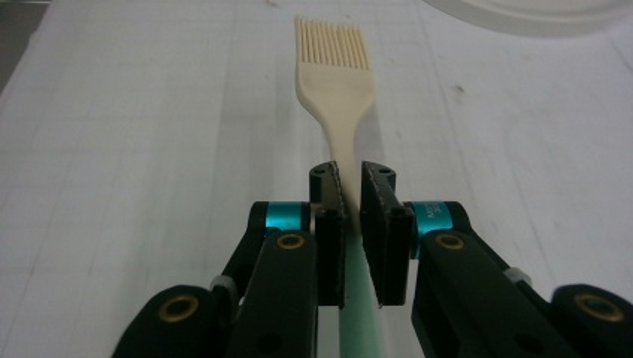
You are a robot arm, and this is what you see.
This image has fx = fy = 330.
Tell me how far into the scene the pastry brush at (336, 67) sits, measured from the camera. Use millimetres.
Answer:
127
Taking depth into account, what's the distance between the pastry brush at (336, 67) and the surface at (54, 170), in millimetres?
Answer:
143
Estimate the camera's range to the surface at (426, 103). Use millimetres.
Answer:
184
Estimate the true distance between the surface at (350, 169) and the surface at (426, 103). Use millimetres.
Answer:
105
Could you estimate how far the surface at (279, 17) is from the camera, in millimetres?
Answer:
214
Distance, the surface at (575, 134) to the surface at (365, 18), in millimetres?
Answer:
144
The surface at (575, 134) or the surface at (365, 18): which one is farther away from the camera?
Answer:
surface at (365, 18)
Estimate how far from the lens the surface at (54, 170) is. Use millimetres.
Answer:
156
